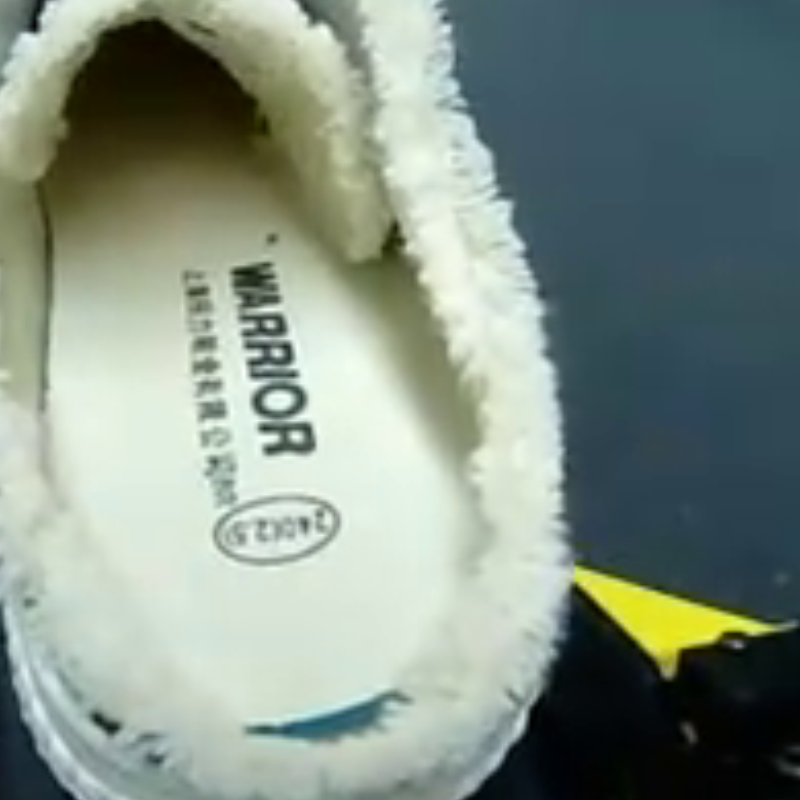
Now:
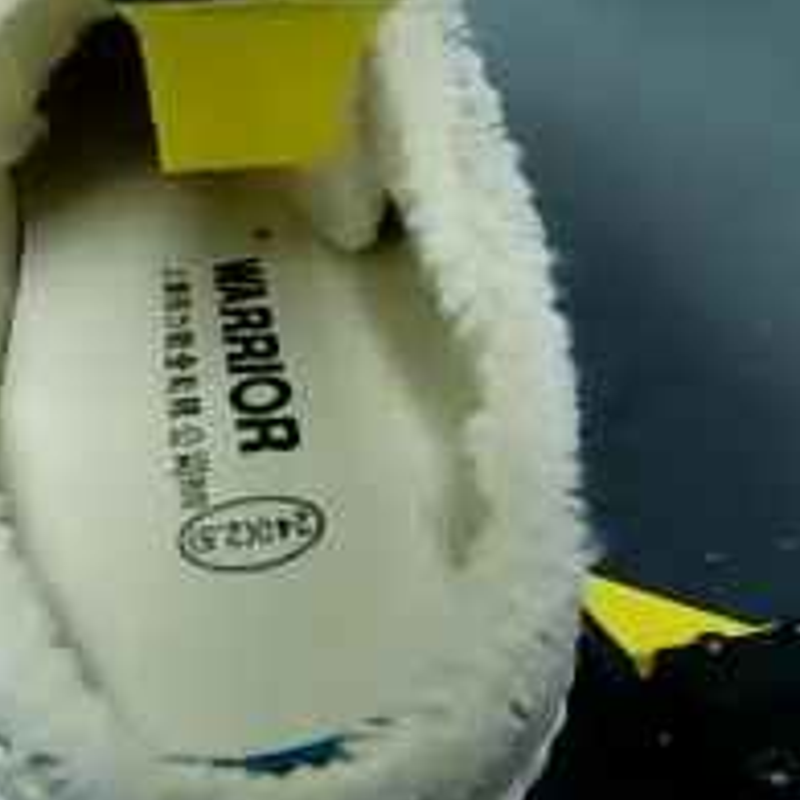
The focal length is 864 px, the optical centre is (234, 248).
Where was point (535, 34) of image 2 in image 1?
[496, 5]
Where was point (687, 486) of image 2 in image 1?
[651, 457]
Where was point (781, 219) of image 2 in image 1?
[733, 198]
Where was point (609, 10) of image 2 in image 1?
out of view
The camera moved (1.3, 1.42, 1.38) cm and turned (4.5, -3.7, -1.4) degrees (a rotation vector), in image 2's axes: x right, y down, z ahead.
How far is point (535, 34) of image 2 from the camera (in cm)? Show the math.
In image 1: (496, 5)
Lens distortion: too large to triangulate
Estimated depth ≈ 32.3 cm
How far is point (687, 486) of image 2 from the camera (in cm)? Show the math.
In image 1: (651, 457)
Lens distortion: too large to triangulate
Estimated depth ≈ 13.0 cm
